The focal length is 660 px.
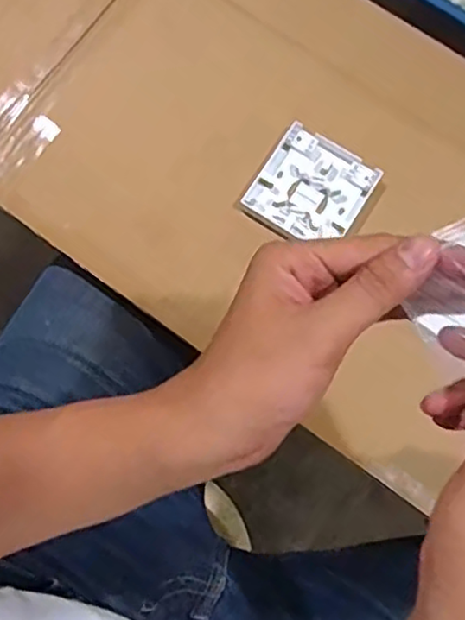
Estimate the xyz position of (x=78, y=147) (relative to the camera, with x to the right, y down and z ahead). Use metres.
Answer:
(-0.133, -0.141, 0.561)

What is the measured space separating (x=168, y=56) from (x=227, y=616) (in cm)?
44.9

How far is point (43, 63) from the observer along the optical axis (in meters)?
0.569

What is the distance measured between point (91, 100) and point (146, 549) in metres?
0.369

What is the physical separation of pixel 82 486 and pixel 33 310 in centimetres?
27.1

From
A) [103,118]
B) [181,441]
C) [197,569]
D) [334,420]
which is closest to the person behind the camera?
[181,441]

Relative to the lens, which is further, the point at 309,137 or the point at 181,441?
the point at 309,137

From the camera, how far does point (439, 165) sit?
1.841 ft

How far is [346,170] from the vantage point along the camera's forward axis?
542mm

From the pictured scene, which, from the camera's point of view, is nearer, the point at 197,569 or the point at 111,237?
the point at 197,569

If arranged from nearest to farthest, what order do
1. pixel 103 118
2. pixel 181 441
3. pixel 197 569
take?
pixel 181 441, pixel 197 569, pixel 103 118

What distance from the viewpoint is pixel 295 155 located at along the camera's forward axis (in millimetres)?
546

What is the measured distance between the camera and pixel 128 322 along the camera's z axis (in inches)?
21.25

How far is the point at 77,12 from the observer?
0.578 m

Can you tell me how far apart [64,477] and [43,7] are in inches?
17.68

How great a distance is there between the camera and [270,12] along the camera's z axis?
0.579m

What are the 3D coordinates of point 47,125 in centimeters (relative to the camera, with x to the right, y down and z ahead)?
(-16.1, -16.0, 56.3)

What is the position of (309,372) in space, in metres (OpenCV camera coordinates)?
(0.033, 0.026, 0.279)

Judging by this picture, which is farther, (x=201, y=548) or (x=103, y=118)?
(x=103, y=118)

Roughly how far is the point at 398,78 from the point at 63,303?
35.1 cm

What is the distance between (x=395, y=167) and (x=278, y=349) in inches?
13.31

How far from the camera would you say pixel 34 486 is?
1.036 feet

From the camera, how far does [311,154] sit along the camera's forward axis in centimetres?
54.5
